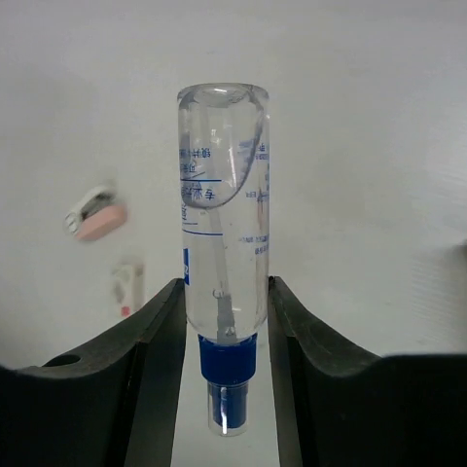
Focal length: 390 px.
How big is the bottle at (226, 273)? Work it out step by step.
Actual size ~ 13.3 cm
Edges: (223, 83), (229, 435)
Apparent size = sqrt((229 - 223)**2 + (435 - 83)**2) = 352 px
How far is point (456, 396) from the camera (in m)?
0.03
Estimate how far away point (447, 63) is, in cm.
27.6
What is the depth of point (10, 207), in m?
0.49
